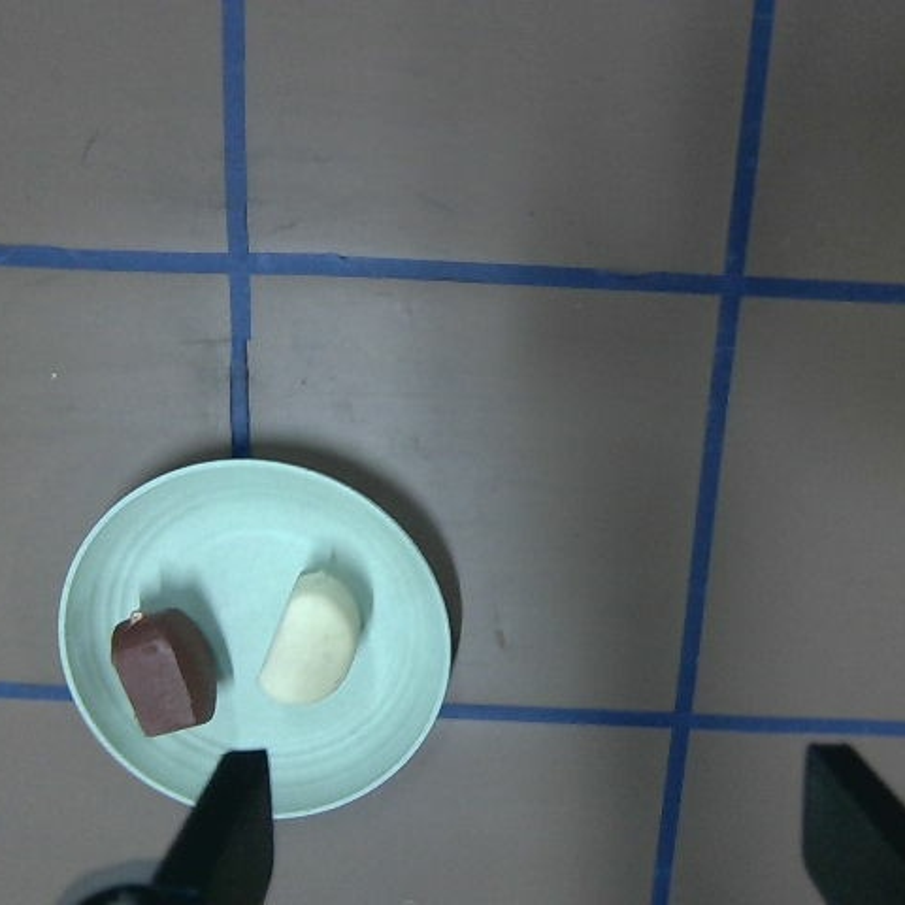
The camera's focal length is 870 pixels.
Width across the cream bun seen at (312, 636), please.
Roughly 1.6 inches.
Looking at this picture, how long is the cream bun seen at (312, 636)?
Roughly 2.6 inches.
what's the real distance the plate seen at (232, 536) to the brown bun seen at (161, 674)
Roughly 3.0 inches.
